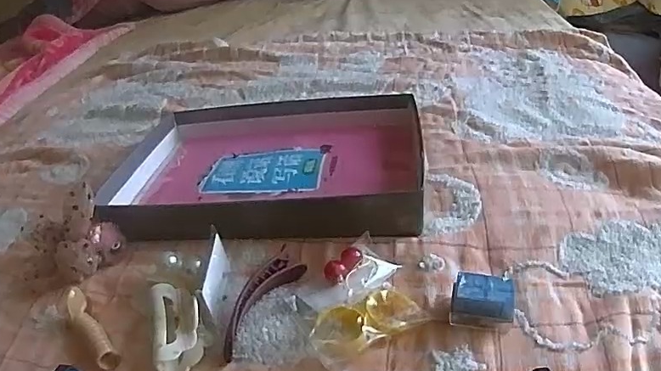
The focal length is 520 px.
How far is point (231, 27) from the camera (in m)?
1.17
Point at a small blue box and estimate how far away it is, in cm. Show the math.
Location: (483, 300)
Edges: (481, 326), (484, 274)
Size in pixels = sqrt((484 - 481)**2 + (326 - 274)**2) = 52 px
Physical size ~ 3.5 cm
Distance = focal length * physical size / size in pixels = 520 * 3.5 / 52 = 35.0 cm
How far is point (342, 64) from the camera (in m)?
0.80
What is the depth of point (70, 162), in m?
0.63
